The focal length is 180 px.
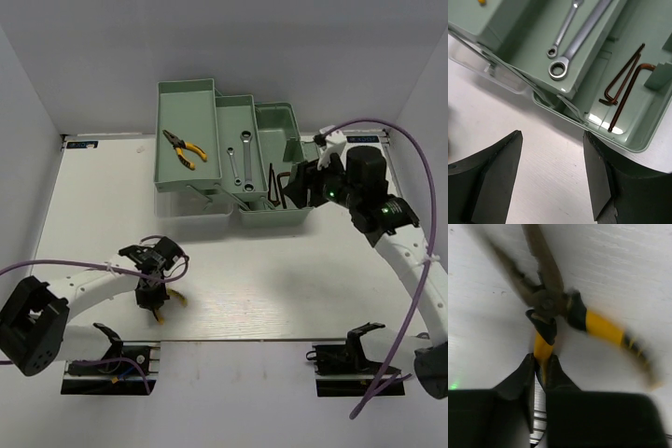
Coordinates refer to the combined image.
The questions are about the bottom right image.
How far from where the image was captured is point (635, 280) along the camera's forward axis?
10.9 centimetres

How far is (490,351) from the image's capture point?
0.489 feet

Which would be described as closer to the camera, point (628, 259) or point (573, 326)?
point (628, 259)

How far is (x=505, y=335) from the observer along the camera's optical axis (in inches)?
5.43

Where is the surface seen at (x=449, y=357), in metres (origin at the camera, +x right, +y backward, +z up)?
(-0.098, -0.156, -0.019)

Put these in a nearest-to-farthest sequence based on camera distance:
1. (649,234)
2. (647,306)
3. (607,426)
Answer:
(607,426), (649,234), (647,306)

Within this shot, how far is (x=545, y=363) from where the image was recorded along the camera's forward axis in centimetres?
14.1

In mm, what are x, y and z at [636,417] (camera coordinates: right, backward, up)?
(13, -31, -14)

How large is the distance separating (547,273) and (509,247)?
2.6 cm

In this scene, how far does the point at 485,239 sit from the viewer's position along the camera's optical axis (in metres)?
0.098

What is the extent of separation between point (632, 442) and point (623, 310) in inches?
4.01

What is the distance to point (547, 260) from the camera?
0.101 metres

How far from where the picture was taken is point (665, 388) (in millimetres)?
167

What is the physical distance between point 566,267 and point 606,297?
0.031 meters

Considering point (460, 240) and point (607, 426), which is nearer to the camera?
point (607, 426)

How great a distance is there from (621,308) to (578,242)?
49 millimetres

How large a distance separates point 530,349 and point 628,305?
0.078 metres

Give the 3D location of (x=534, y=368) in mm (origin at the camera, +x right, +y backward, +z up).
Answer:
(-20, -140, -25)

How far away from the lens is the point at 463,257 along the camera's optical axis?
0.104m

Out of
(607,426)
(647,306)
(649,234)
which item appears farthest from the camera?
(647,306)

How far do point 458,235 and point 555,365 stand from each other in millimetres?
97

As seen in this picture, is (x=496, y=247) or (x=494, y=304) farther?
(x=494, y=304)

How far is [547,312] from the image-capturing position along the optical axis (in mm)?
114
